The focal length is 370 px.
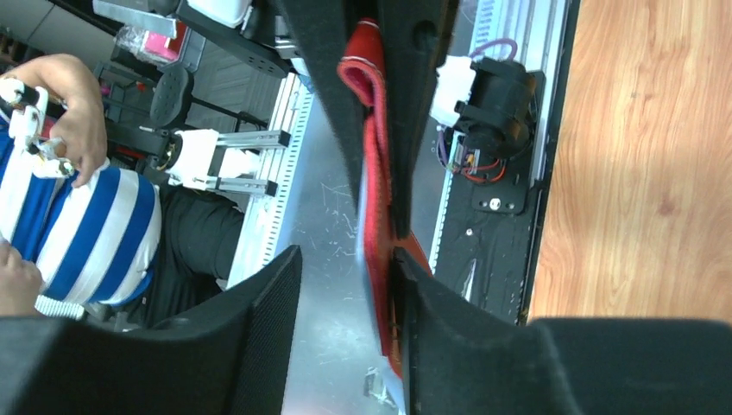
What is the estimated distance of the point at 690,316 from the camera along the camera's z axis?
13.88 inches

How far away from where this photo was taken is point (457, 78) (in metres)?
0.392

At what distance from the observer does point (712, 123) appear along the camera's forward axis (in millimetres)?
379

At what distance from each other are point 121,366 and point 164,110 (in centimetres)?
199.7

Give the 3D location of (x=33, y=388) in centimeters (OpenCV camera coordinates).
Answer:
(-3.1, 1.7, 3.5)

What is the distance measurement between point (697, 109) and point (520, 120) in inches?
7.41

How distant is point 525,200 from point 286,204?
45.5 cm

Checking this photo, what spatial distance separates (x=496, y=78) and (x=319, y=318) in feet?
1.480

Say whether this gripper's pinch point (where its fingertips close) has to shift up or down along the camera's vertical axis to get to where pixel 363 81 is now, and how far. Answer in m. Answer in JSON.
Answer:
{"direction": "up", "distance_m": 0.057}

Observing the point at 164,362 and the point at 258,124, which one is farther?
the point at 258,124

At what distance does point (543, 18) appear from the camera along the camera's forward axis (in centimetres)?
51.7

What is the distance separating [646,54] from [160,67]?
11.595ft

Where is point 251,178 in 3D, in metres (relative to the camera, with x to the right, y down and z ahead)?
(-0.251, -0.061, 0.841)

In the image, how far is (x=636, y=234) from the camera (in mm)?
393

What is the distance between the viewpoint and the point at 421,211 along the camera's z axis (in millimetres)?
555

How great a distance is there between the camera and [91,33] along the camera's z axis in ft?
10.856

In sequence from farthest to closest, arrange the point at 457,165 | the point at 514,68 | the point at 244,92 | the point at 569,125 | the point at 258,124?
the point at 244,92, the point at 258,124, the point at 457,165, the point at 569,125, the point at 514,68

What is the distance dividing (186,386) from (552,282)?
1.480ft

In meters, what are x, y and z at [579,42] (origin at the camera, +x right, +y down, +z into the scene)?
(0.283, -0.212, 0.480)

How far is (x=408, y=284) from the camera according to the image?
11.0 centimetres

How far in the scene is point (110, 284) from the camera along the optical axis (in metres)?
0.886

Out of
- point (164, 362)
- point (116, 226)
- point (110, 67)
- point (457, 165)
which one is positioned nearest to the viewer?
point (164, 362)

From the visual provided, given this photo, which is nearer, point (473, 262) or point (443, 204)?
point (473, 262)

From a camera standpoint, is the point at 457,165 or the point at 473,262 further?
the point at 457,165

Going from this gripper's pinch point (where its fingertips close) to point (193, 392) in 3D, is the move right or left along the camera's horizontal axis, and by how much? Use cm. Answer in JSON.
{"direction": "left", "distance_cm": 2.2}

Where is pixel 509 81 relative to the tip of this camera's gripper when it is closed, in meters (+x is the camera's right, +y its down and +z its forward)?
(0.156, -0.146, 0.229)

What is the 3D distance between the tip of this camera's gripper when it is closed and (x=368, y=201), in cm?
4.1
